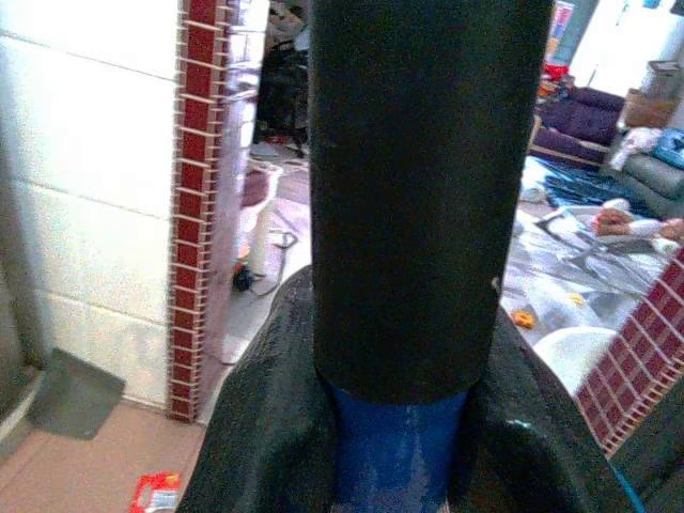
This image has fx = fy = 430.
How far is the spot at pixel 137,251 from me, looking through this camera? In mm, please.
approximately 795 mm
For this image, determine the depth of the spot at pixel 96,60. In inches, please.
approximately 25.2 in
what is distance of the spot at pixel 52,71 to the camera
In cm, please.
approximately 66.0 cm
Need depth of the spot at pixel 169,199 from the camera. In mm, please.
approximately 727 mm
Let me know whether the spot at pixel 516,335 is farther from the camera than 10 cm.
no
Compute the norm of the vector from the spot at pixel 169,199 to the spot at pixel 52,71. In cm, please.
approximately 25.0 cm
